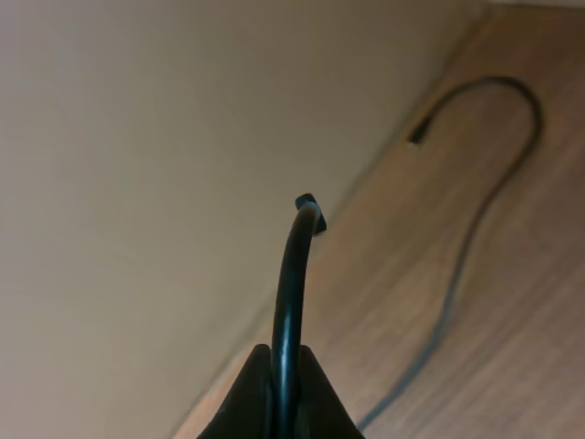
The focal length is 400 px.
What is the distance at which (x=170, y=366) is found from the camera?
0.51 metres

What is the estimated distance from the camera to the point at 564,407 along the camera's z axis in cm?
31.8

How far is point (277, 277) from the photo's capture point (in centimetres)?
54.1

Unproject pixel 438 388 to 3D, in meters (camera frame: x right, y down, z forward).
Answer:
(0.139, 0.162, 0.379)

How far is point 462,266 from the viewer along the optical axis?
41.0 cm

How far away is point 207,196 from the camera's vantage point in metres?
0.42

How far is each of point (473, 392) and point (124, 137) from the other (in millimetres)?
390

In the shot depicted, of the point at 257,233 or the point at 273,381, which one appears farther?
the point at 257,233

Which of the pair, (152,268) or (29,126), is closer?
(29,126)

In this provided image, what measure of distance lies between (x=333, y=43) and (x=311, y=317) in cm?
32.2

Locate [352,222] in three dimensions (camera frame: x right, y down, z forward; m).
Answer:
(0.078, 0.004, 0.518)

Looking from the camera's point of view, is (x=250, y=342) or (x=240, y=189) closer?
(x=240, y=189)

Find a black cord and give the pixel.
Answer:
[288, 281]

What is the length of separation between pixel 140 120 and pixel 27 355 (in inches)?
10.51

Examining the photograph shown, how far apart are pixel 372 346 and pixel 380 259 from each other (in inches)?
3.98

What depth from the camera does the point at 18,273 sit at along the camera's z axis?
0.35 meters

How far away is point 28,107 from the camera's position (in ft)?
0.98

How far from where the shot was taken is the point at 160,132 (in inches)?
14.31
